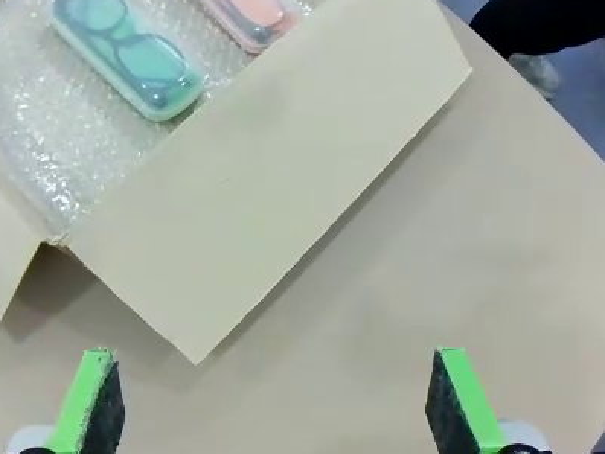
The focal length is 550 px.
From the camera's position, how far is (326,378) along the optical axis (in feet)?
1.375

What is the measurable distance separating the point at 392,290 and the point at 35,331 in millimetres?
287

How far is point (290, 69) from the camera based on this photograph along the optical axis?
1.211ft

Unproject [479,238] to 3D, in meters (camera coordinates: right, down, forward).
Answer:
(0.154, 0.010, 0.463)

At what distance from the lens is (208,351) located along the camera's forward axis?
377mm

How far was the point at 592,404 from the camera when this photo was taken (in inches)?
17.70

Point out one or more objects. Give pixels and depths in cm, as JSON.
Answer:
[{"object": "green case", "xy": [127, 52], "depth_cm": 41.0}]

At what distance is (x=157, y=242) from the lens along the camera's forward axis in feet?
1.129

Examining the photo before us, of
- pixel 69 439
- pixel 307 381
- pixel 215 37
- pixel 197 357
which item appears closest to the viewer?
pixel 69 439

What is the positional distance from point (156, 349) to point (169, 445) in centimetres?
7.5

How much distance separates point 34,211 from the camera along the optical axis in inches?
14.41

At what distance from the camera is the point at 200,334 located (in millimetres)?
372

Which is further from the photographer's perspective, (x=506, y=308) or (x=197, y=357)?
(x=506, y=308)

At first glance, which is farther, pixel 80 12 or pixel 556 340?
pixel 556 340

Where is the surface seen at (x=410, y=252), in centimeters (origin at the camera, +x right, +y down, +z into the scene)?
(8.9, 2.1, 45.0)

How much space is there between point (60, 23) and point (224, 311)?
0.929 ft

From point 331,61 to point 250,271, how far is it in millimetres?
161

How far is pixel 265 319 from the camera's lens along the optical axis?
1.380 feet
